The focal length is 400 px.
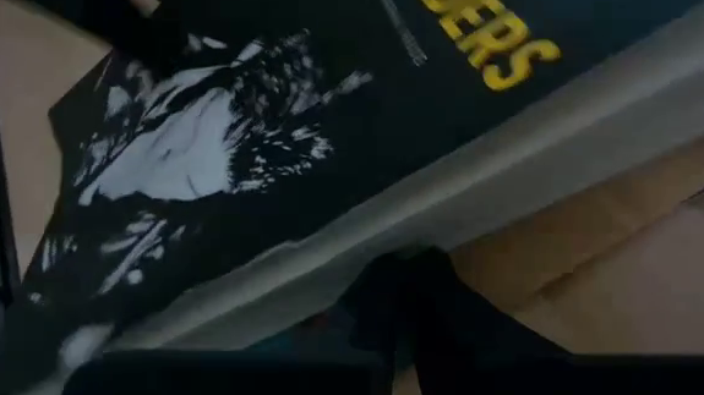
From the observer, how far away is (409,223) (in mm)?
112

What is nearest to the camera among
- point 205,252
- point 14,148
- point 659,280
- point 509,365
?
point 509,365

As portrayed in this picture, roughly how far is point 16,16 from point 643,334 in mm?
452

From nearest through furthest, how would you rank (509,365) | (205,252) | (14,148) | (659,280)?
(509,365) → (659,280) → (205,252) → (14,148)

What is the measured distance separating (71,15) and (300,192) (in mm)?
116

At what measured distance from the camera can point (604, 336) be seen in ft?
0.338

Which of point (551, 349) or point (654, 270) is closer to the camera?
point (551, 349)

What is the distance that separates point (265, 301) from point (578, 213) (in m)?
0.097

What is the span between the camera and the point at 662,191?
10.7 centimetres

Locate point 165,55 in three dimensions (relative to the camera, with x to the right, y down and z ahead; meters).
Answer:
(-0.077, -0.059, 0.167)

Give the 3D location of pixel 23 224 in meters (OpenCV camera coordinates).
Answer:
(-0.194, 0.016, 0.237)

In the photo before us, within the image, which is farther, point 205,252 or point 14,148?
point 14,148

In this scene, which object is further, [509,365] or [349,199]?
[349,199]

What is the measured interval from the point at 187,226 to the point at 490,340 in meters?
0.121

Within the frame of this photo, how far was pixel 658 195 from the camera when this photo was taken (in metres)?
0.107

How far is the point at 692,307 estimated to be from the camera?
97 mm

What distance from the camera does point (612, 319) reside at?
103 millimetres

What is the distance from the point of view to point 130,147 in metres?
0.170

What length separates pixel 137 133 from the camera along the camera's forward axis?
0.170 metres

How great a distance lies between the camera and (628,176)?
11.0 cm

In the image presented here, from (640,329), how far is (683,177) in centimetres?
4.3

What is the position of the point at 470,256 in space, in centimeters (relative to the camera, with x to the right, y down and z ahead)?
(3.6, 1.8, 12.0)

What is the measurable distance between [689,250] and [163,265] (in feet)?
0.543
